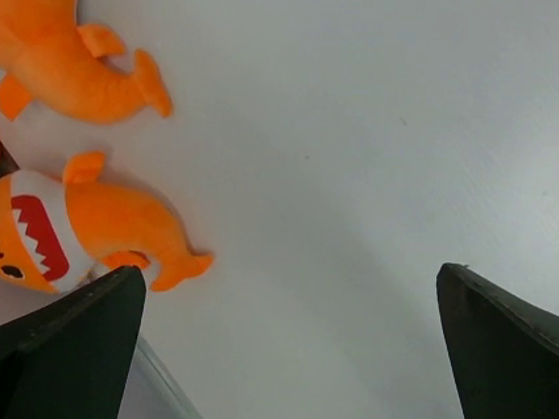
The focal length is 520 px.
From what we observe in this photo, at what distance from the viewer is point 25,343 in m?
0.090

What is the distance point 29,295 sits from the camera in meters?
0.556

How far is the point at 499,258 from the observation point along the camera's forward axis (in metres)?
0.397

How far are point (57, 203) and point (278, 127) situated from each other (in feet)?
0.697

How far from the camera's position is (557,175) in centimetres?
37.0

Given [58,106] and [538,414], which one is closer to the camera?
[538,414]

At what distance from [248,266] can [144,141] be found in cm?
15.7

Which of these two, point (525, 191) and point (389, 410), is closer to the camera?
point (525, 191)

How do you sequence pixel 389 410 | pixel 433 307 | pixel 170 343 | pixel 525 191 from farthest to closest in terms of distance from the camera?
pixel 170 343
pixel 389 410
pixel 433 307
pixel 525 191

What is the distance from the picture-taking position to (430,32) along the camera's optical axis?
383mm

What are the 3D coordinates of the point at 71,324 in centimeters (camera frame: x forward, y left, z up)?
(10.3, 4.2, -2.3)

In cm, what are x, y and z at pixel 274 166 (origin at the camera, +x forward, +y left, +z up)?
(45.2, 0.4, 3.7)

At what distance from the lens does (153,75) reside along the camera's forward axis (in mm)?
471

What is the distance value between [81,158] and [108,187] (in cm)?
3.9

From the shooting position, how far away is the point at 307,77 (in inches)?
16.73

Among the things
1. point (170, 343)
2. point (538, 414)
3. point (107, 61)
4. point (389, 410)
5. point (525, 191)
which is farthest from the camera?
point (170, 343)

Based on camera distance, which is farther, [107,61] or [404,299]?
[107,61]

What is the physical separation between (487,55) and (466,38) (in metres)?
0.020

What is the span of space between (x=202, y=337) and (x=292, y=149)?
21.5cm

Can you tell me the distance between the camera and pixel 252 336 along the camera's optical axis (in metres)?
0.497

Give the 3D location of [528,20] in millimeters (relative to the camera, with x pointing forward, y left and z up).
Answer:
(357, -174, 133)

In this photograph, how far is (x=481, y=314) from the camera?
4.49 inches

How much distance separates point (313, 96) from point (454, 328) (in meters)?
0.318
